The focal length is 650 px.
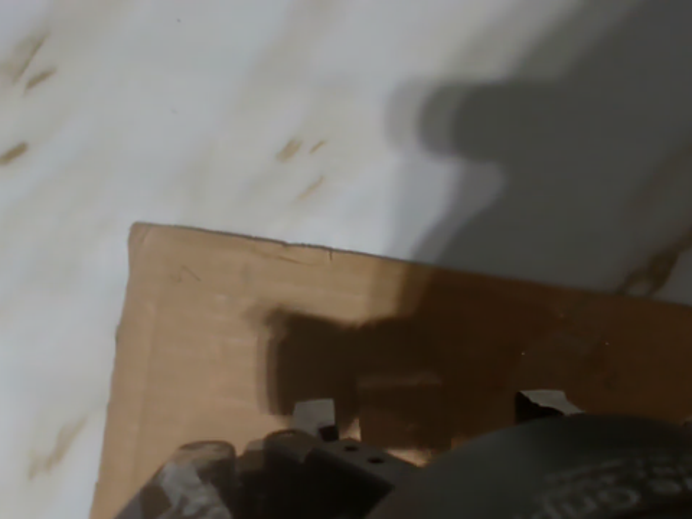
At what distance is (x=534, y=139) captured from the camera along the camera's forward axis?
248 millimetres

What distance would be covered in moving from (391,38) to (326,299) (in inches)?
3.96

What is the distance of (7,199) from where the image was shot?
9.69 inches

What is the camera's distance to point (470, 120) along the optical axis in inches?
9.74

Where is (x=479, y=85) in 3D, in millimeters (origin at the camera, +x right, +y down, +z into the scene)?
(49, -65, 247)

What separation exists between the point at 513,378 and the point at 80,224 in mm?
174

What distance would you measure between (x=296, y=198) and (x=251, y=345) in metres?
0.06

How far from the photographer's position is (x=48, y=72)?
0.24 metres

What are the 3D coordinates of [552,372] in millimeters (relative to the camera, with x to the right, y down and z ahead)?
(76, 42, 246)

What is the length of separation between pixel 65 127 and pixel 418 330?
0.508 feet

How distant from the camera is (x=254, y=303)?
0.25m

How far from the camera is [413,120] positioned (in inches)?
9.72

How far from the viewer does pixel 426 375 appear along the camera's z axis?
246 mm

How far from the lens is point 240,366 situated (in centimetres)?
24.6

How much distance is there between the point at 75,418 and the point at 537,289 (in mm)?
183

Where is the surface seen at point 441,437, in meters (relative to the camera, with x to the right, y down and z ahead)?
(0.036, 0.066, 0.245)

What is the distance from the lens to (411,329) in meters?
0.25

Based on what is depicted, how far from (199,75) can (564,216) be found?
147mm
